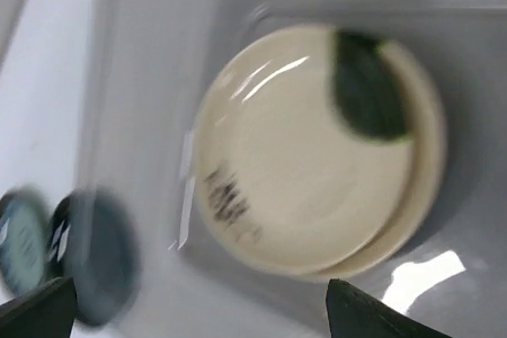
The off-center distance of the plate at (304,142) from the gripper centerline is 2.2 inches right.
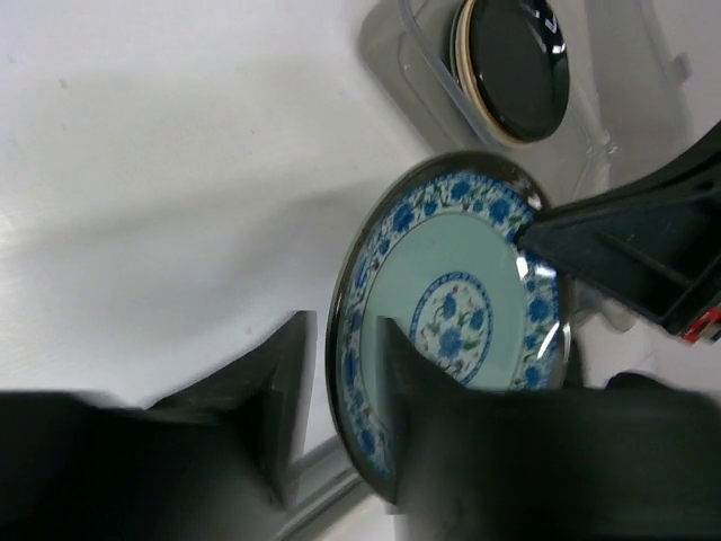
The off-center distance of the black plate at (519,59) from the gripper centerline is 6.1 inches right.
